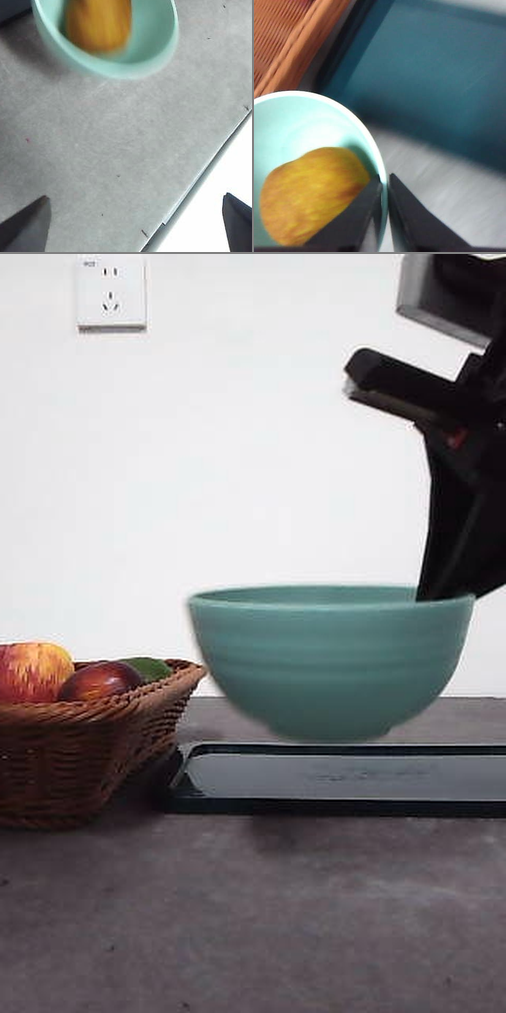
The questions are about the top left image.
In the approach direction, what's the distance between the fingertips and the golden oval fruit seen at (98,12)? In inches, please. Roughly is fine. It's 8 inches.
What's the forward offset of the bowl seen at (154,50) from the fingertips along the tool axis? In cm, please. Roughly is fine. About 22 centimeters, forward only.
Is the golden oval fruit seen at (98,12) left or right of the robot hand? Left, no doubt.
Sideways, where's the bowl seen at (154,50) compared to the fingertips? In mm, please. It's 15 millimeters right.
